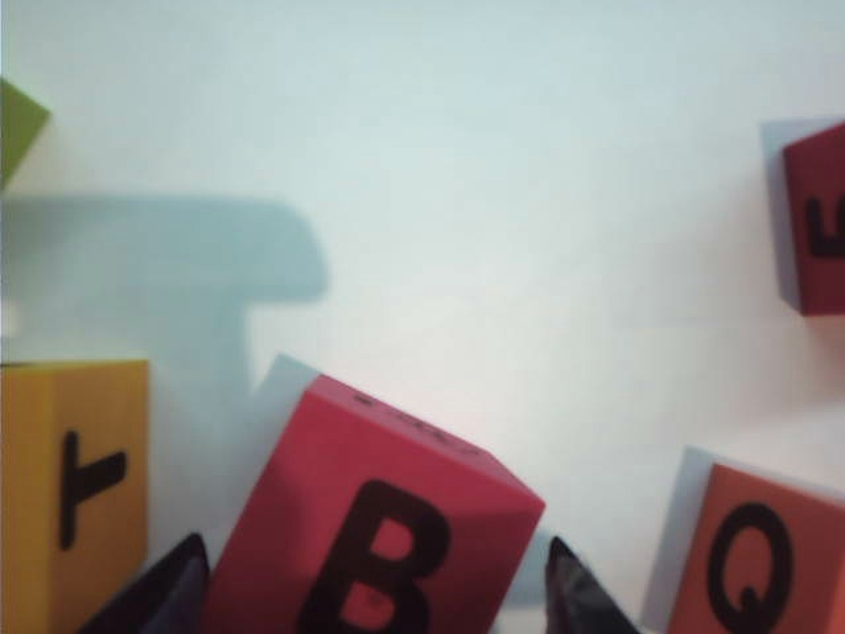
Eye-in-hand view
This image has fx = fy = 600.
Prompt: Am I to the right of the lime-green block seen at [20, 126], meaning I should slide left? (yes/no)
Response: Yes

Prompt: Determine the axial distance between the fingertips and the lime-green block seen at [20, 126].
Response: 81 millimetres

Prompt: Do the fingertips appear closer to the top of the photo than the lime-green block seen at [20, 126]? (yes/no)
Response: No

